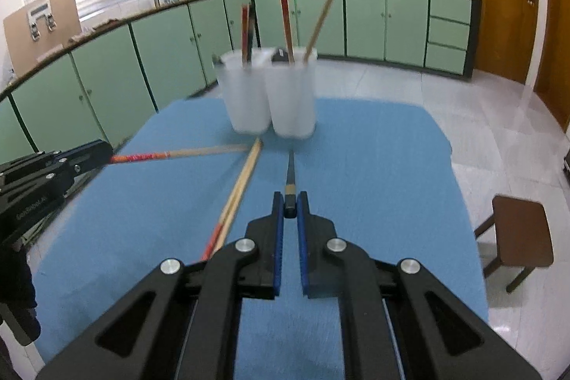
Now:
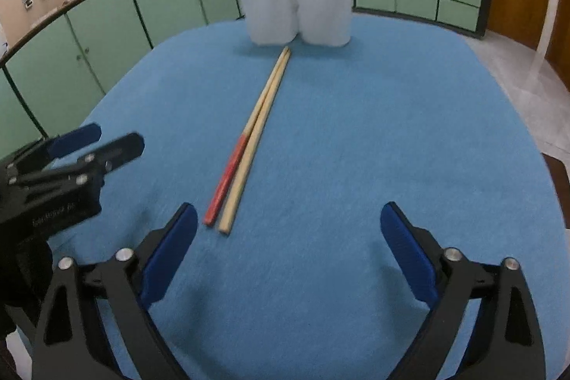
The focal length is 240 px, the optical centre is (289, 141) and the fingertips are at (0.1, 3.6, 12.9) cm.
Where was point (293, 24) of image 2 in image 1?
[266, 116]
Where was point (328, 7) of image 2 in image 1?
[293, 107]
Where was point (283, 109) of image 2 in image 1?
[248, 204]
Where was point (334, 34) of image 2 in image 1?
[299, 128]
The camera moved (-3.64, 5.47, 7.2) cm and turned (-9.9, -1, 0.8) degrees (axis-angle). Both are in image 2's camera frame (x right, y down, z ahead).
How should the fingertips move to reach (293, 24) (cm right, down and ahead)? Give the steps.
Same point in image 1: (266, 116)
Lens distortion: too large to triangulate
Depth by eye ≈ 29.3 cm
Right of the camera ≈ 0.5 cm
Down from the camera ≈ -15.7 cm
From the fingertips = (right, down, depth) - fingertips = (0.5, -15.7, 29.3) - (0.1, 3.6, 12.9) = (0.4, -19.3, 16.4) cm
Between the fingers? no
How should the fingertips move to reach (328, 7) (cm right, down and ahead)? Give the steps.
Same point in image 1: (293, 107)
Lens distortion: too large to triangulate
Depth by eye ≈ 24.9 cm
Right of the camera ≈ 4.6 cm
Down from the camera ≈ -16.0 cm
From the fingertips = (right, down, depth) - fingertips = (4.6, -16.0, 24.9) - (0.1, 3.6, 12.9) = (4.5, -19.6, 12.0) cm
Between the fingers? no
